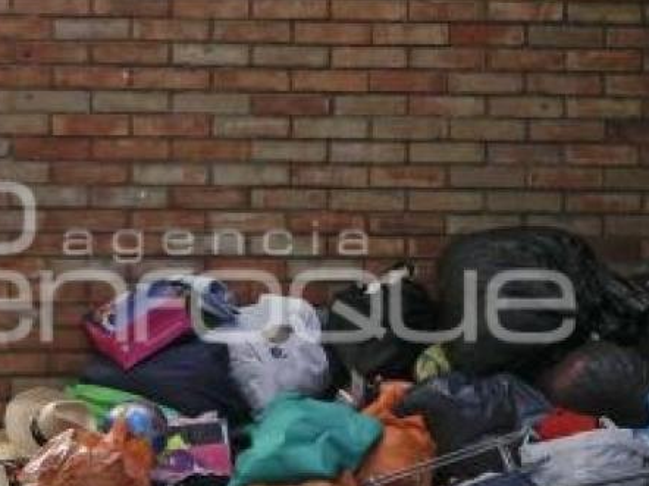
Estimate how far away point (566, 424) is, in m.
7.379
